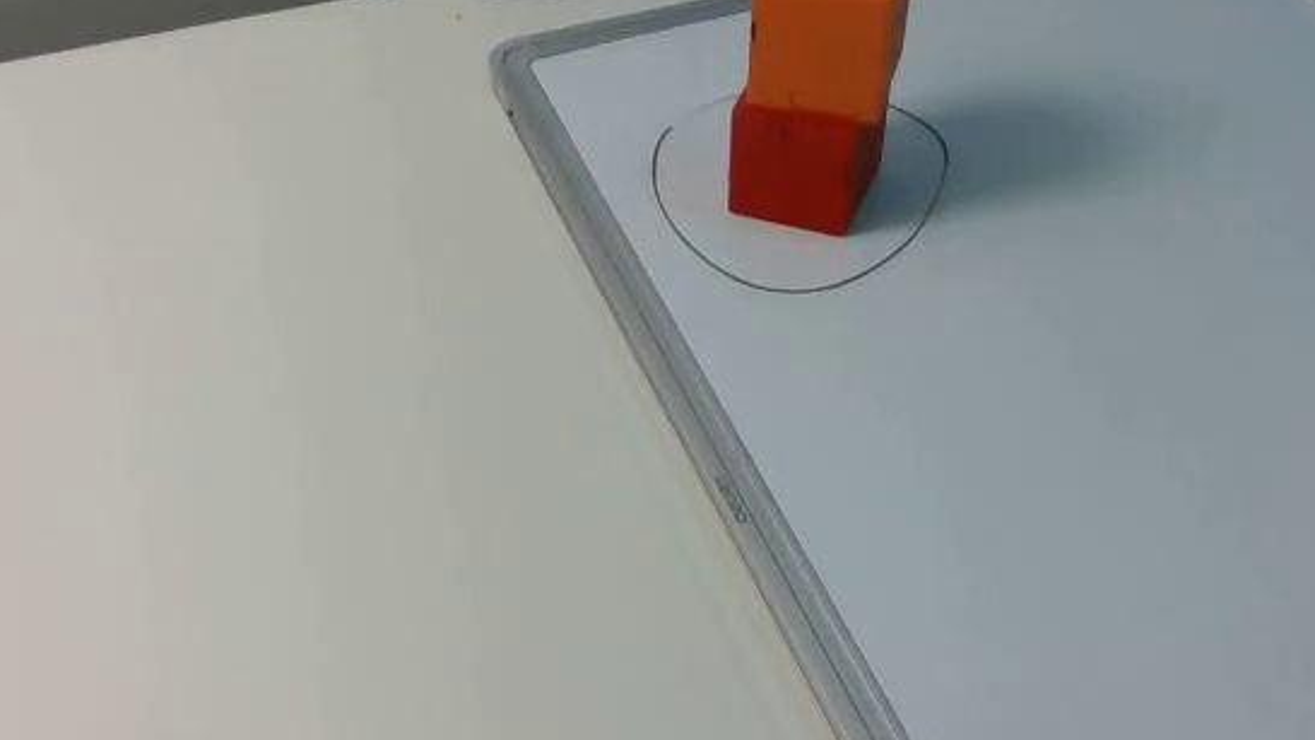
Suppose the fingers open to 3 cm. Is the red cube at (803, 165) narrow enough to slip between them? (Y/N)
N.
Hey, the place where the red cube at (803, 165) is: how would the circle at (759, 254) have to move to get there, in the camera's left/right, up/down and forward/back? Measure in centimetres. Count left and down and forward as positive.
-1.5, -3.1, -1.7
